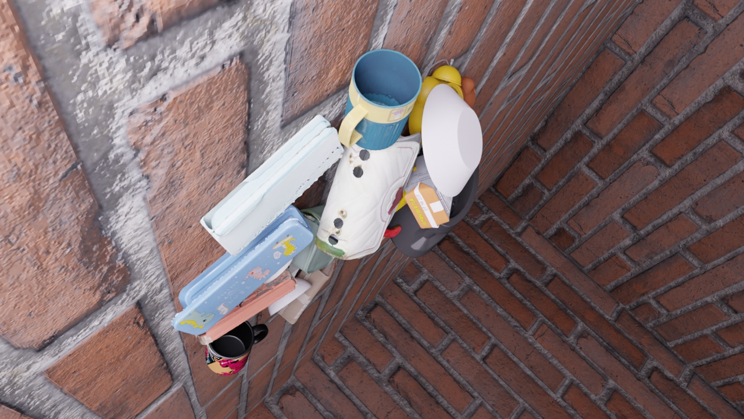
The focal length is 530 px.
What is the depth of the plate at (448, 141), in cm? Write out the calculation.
Edge pixels: (449, 85), (449, 197)
Physical span ≈ 17.1 cm
Span in the image = 197 - 85 = 112 px
Depth = focal length · physical span / span in the image = 530 · 17.1 / 112 = 80.9 cm
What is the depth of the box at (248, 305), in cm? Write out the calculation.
Edge pixels: (198, 341), (293, 276)
Physical span ≈ 19.0 cm
Span in the image = √((293 - 198)² + (341 - 276)²) = 115 px
Depth = focal length · physical span / span in the image = 530 · 19.0 / 115 = 87.6 cm
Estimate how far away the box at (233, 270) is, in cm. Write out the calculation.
Edge pixels: (174, 327), (305, 219)
Physical span ≈ 22.3 cm
Span in the image = √((305 - 174)² + (327 - 219)²) = 170 px
Depth = focal length · physical span / span in the image = 530 · 22.3 / 170 = 69.5 cm
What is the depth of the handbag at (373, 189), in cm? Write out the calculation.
Edge pixels: (400, 136), (352, 259)
Physical span ≈ 19.8 cm
Span in the image = √((400 - 352)² + (259 - 136)²) = 132 px
Depth = focal length · physical span / span in the image = 530 · 19.8 / 132 = 79.5 cm
